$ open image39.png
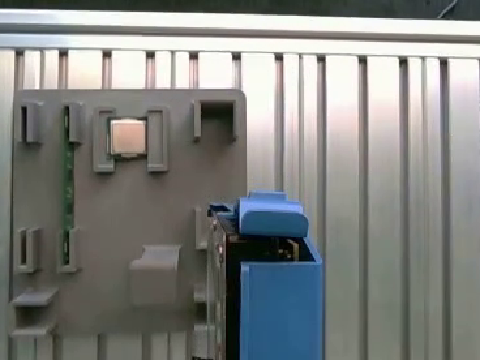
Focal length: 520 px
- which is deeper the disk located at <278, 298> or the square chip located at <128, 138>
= square chip
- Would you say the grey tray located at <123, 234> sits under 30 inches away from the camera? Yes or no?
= yes
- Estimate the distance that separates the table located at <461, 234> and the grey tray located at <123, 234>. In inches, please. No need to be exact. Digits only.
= 12
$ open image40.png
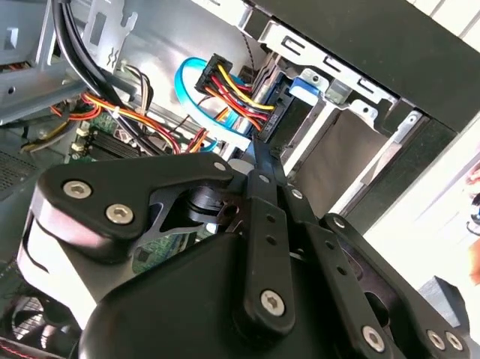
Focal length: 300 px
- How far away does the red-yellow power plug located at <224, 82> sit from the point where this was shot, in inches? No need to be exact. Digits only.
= 7
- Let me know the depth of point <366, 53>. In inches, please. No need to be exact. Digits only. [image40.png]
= 6
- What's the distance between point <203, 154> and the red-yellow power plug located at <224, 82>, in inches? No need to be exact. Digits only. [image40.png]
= 3
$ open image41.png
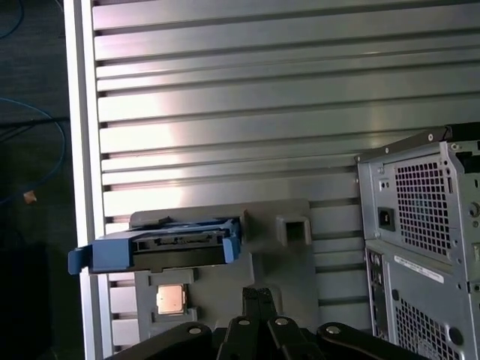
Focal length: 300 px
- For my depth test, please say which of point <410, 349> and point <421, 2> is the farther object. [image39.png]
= point <421, 2>
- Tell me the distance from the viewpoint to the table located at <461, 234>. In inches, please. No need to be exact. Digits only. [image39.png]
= 19
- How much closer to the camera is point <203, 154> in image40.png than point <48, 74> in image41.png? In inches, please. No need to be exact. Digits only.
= 43
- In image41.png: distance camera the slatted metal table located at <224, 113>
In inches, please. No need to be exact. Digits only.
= 14
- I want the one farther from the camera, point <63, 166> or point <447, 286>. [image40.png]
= point <447, 286>
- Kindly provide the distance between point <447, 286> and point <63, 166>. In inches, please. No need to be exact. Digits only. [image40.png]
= 38
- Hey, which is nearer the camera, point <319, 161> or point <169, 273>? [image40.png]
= point <169, 273>
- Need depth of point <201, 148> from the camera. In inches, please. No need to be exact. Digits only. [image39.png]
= 18
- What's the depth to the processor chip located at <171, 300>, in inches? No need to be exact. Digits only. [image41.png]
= 14
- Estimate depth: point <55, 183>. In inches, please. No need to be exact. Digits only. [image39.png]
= 18
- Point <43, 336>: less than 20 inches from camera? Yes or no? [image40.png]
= yes
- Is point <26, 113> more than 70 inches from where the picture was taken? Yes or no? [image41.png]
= no
